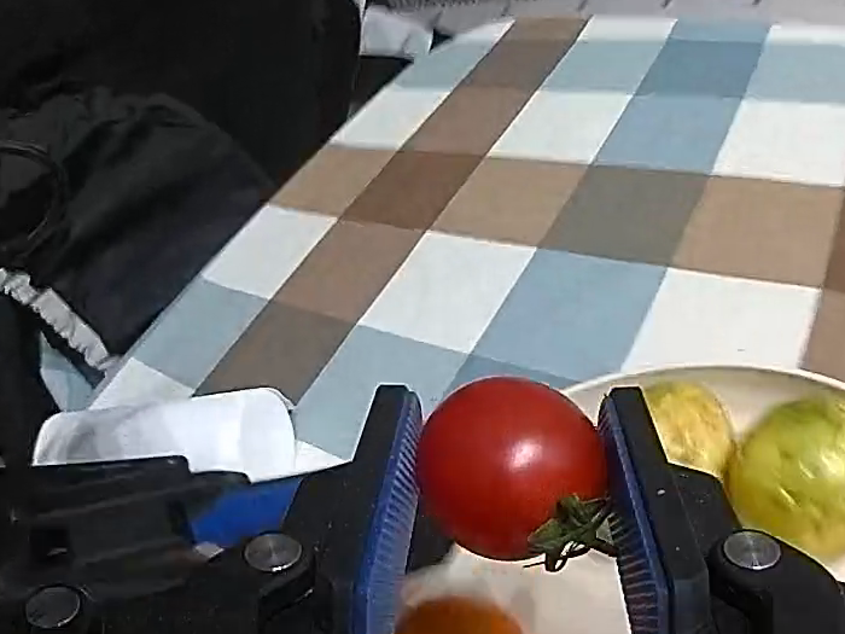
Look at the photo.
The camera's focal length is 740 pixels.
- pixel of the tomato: (512, 464)
